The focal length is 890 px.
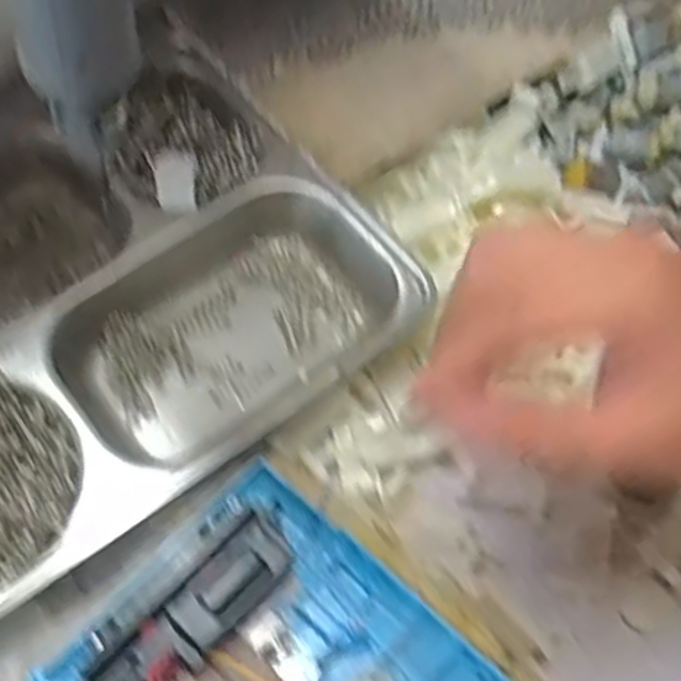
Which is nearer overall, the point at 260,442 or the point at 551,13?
the point at 260,442

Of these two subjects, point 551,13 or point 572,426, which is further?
point 551,13

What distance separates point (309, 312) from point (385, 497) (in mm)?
103

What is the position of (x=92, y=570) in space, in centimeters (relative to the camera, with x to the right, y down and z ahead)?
(-11.0, 10.2, 37.9)

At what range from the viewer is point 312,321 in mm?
448

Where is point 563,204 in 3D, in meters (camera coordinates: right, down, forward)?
(0.111, -0.067, 0.474)

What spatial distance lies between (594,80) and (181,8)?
0.747ft

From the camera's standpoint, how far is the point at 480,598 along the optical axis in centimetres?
38.0

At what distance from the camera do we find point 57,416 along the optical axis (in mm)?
379

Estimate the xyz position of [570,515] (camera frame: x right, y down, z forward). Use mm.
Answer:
(104, 81, 414)

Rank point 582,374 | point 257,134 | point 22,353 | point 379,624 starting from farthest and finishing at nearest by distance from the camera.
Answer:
point 257,134
point 22,353
point 379,624
point 582,374

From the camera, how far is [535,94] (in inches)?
19.42

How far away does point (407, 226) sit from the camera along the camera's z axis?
0.46 metres

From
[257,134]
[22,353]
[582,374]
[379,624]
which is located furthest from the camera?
[257,134]

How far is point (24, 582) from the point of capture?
345 mm

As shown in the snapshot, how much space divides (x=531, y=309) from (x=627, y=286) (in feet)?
0.09

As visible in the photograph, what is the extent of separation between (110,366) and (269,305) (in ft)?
0.28

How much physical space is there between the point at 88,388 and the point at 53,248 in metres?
0.09

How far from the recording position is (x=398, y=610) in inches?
13.95

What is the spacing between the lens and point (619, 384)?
279 mm

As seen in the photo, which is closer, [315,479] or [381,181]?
[315,479]

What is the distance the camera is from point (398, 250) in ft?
1.42

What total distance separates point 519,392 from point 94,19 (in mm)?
167
